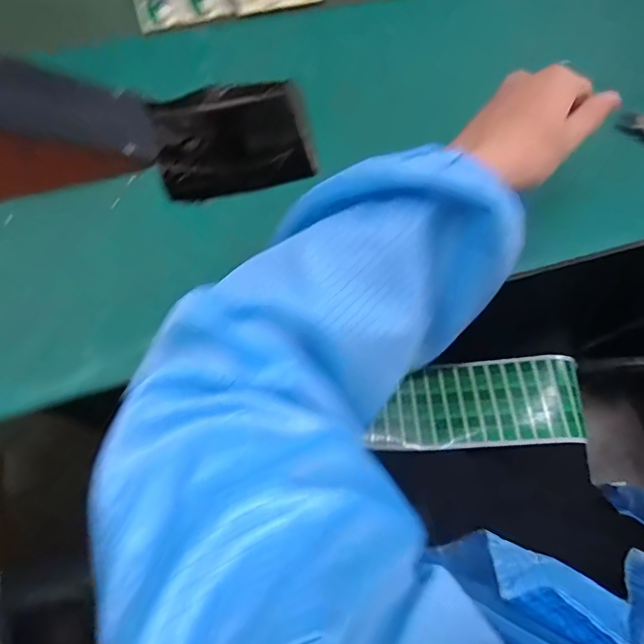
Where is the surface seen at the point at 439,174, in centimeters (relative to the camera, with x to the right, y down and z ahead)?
(6.9, -8.7, 27.5)

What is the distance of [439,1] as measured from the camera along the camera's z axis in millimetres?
512

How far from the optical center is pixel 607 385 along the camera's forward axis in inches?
42.44

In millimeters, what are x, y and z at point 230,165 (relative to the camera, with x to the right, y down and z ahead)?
(-218, -374, 1103)

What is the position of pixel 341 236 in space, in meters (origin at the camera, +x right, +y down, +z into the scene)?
(0.012, -0.054, 0.290)

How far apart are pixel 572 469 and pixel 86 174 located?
1.836ft

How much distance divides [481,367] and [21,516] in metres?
0.978

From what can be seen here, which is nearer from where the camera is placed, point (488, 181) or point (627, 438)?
point (488, 181)

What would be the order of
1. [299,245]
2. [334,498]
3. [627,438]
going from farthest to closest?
[627,438], [299,245], [334,498]

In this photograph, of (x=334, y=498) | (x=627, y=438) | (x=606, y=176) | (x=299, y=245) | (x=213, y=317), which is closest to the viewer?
(x=334, y=498)

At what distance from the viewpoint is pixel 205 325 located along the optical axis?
0.834 feet

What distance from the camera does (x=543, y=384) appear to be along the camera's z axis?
546 mm

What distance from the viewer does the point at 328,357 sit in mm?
272

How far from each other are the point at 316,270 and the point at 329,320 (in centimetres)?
3.5

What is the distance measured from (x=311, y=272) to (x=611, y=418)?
1.083m

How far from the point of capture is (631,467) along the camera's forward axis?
42.50 inches

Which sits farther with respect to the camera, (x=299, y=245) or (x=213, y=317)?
(x=299, y=245)

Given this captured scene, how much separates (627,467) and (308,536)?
46.71 inches

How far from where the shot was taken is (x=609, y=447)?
3.580ft

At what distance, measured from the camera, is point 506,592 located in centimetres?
20.2

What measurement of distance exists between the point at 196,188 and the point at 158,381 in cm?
99.3

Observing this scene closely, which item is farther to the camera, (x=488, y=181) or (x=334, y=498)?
(x=488, y=181)

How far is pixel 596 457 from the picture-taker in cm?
110.0
